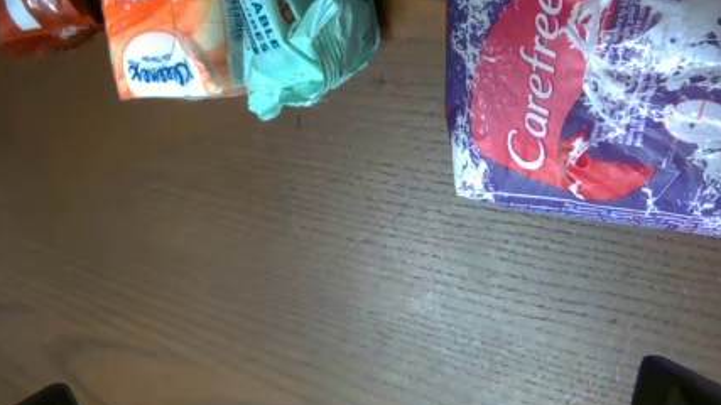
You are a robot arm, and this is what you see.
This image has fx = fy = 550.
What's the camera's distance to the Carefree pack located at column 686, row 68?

4.4 inches

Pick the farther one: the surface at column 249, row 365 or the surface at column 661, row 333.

the surface at column 249, row 365

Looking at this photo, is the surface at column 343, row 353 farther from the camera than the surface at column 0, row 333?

nope

